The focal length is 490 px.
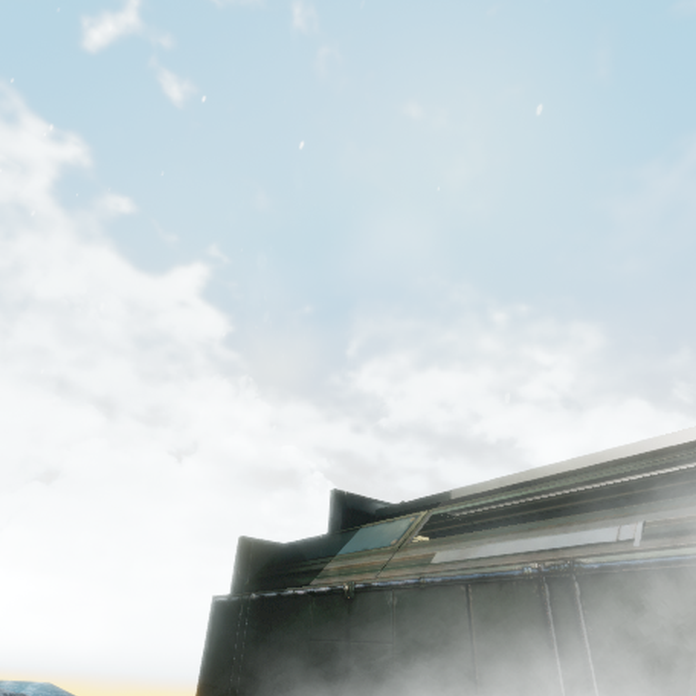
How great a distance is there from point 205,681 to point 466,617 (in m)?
4.96

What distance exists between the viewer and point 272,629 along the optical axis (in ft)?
20.2

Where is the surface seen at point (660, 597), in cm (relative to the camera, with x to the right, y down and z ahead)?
(179, 142, 300)

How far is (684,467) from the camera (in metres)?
4.51

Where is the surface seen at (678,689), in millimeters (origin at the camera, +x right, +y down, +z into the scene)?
(1747, 1801, 2816)

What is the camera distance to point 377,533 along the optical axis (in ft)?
21.8

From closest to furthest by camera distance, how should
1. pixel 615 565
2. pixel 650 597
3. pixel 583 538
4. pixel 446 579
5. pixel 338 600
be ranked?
1. pixel 650 597
2. pixel 615 565
3. pixel 583 538
4. pixel 446 579
5. pixel 338 600

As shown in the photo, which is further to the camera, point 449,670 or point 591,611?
point 449,670

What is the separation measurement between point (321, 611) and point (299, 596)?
19.7 inches

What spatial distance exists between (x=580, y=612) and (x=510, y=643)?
61 centimetres

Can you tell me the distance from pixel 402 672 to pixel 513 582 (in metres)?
1.39

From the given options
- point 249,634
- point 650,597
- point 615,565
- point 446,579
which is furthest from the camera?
point 249,634

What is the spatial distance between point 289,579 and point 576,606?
4.61m

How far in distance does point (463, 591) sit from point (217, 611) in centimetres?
487

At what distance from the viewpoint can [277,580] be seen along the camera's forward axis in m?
7.30

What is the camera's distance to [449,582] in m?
4.24

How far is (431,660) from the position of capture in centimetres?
415

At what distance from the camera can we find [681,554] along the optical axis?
117 inches

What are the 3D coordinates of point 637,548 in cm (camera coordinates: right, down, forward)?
(195, 134, 350)

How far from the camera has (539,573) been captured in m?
3.64

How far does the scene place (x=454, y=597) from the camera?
13.6ft

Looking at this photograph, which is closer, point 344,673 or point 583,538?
point 583,538

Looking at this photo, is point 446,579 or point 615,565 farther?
point 446,579
